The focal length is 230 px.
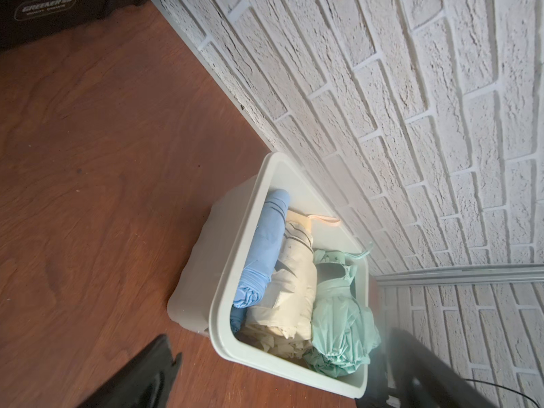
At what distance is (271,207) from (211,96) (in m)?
0.255

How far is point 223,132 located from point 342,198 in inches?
14.90

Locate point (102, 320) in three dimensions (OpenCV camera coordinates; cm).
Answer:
(-17.4, 11.2, 24.2)

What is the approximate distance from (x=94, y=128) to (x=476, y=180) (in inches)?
27.47

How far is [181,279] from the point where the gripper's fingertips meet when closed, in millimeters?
230

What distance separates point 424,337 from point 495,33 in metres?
0.772

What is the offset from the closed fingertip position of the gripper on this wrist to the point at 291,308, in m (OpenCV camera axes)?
(0.017, 0.057, 0.160)

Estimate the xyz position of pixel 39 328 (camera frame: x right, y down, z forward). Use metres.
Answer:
(-0.205, 0.103, 0.211)

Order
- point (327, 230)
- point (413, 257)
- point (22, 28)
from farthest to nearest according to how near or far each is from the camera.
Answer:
1. point (413, 257)
2. point (327, 230)
3. point (22, 28)

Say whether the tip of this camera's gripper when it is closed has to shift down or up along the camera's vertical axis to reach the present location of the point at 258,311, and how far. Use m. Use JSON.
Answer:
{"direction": "down", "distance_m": 0.057}

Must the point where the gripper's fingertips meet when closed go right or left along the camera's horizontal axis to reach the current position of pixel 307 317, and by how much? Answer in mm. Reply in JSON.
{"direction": "right", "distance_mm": 47}

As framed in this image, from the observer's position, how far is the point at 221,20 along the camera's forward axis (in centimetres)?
40.7

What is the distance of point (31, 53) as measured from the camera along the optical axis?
0.829 ft

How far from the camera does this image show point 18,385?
0.195m

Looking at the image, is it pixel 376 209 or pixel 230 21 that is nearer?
pixel 230 21

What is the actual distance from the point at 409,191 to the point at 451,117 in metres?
0.196

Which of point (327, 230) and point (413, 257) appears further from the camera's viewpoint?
point (413, 257)

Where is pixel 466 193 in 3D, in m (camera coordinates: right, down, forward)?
(0.468, -0.023, 0.521)

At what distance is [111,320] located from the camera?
24.7cm

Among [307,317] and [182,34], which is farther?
[182,34]

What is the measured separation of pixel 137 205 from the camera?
0.293 m

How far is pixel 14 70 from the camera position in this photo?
0.240 m

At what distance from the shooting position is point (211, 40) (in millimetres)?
432

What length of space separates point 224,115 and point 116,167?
0.213 m

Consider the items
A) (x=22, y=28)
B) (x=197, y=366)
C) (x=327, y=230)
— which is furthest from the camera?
(x=327, y=230)

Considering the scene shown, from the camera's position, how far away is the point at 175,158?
0.344 meters

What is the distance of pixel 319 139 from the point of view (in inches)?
20.61
